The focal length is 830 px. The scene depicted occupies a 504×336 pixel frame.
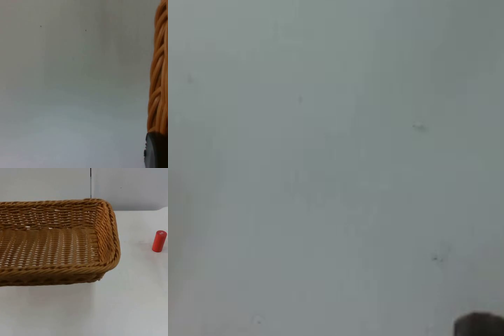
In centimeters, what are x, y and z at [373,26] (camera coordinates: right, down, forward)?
(1.9, -7.0, 41.1)

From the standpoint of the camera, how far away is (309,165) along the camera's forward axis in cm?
39.8

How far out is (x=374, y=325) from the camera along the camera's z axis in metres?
0.39

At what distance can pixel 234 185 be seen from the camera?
396 mm

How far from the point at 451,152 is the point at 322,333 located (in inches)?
4.14

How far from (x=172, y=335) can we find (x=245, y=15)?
0.516 ft

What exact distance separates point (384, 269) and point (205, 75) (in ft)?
0.42

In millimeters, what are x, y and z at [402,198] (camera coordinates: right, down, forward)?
(32, 15, 395)

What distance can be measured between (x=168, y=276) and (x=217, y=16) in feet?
0.42

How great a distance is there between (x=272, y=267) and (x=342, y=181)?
0.171ft

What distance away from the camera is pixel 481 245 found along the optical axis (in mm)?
392

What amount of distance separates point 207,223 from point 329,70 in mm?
95

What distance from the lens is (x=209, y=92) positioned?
0.40 m

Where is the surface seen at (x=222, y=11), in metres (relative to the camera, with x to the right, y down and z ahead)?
(-0.056, -0.078, 0.412)

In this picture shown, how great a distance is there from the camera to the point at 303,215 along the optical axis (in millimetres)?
393

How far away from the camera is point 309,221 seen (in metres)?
0.39

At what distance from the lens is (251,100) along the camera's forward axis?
0.40 m

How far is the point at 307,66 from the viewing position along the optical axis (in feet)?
1.33
